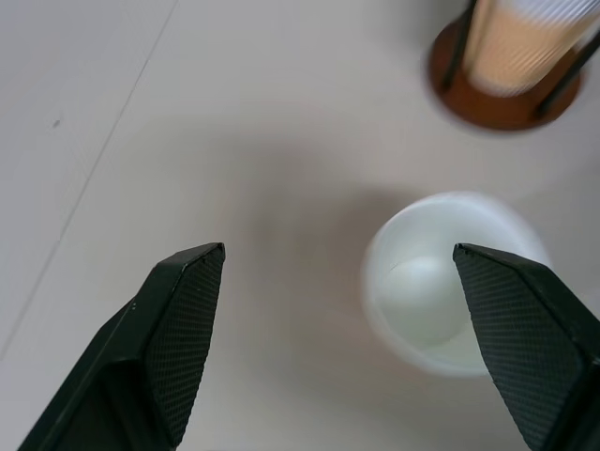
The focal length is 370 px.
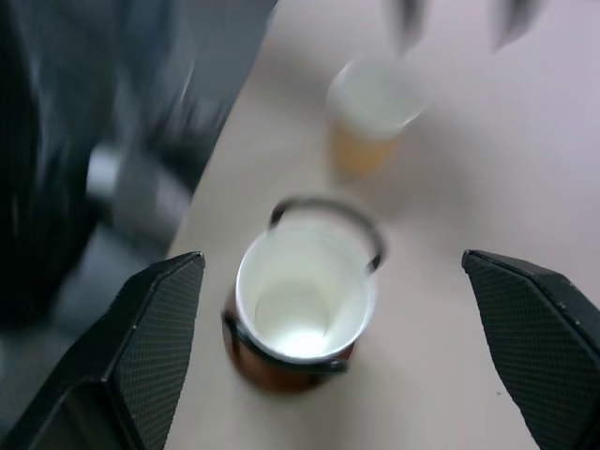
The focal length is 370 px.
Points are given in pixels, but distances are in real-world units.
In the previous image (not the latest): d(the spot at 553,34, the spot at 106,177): 0.322m
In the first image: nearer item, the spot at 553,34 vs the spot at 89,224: the spot at 553,34
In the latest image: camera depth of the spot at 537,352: 0.071m
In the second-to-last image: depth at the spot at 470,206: 0.169m
